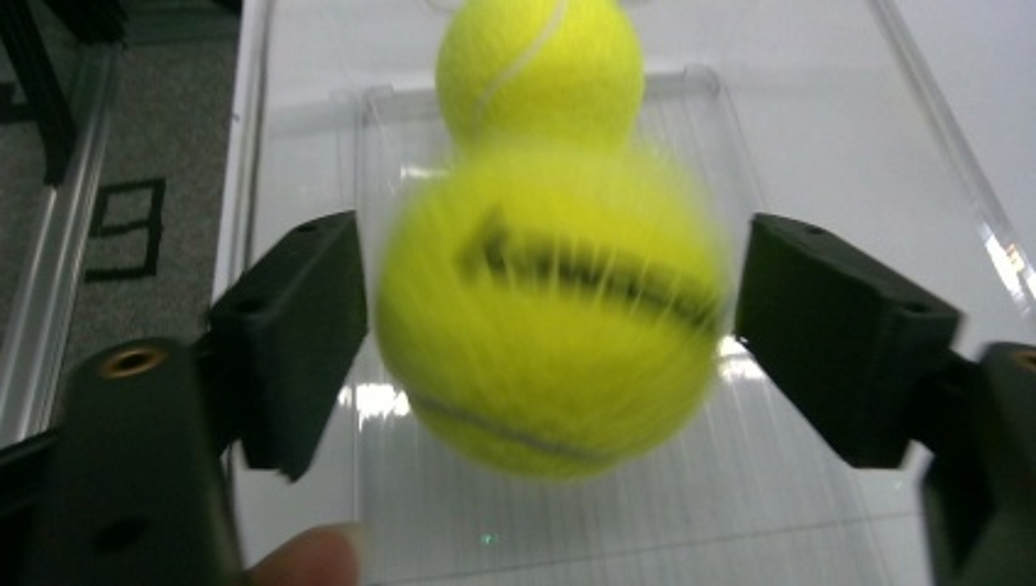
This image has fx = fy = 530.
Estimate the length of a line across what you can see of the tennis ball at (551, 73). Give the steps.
True size ≈ 6.2 cm
Endpoints: (436, 73), (641, 73)
Size in pixels = 641 − 436 = 205 px
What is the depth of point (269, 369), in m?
0.072
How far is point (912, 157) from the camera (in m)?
0.210
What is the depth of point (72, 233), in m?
0.919
